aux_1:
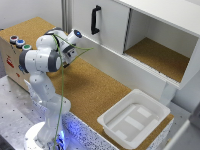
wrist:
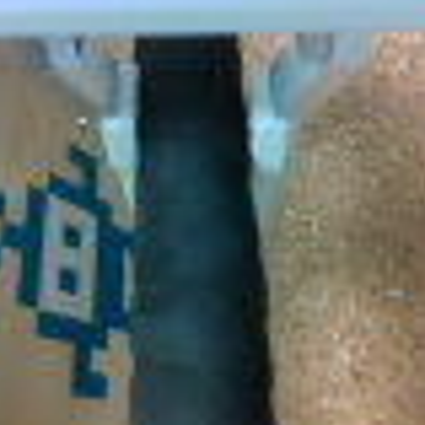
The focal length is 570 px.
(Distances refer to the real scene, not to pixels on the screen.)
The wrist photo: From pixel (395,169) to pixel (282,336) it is 9.2 centimetres.
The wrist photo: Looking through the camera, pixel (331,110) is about 27.6 centimetres away.
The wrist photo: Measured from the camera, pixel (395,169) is 26.0 centimetres away.
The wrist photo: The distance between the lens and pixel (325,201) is 26.5 centimetres.
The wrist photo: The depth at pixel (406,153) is 26.1 centimetres.
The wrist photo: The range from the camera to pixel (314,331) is 25.0 centimetres.
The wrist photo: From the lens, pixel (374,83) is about 27.4 centimetres away.
